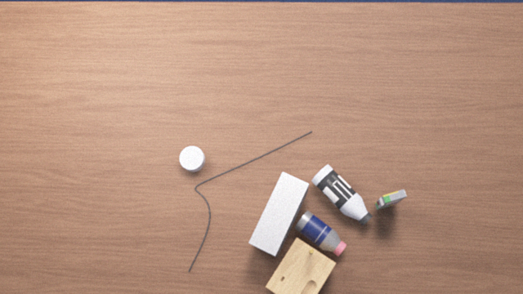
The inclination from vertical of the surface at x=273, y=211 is 90 deg.
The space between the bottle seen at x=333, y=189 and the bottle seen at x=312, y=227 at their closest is 1.6 inches.
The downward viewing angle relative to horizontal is 76 deg.
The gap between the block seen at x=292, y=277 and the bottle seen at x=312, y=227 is 0.4 inches.
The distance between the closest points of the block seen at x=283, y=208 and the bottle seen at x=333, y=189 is 0.8 inches.
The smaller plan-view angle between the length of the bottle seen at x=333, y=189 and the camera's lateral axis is 47 deg.
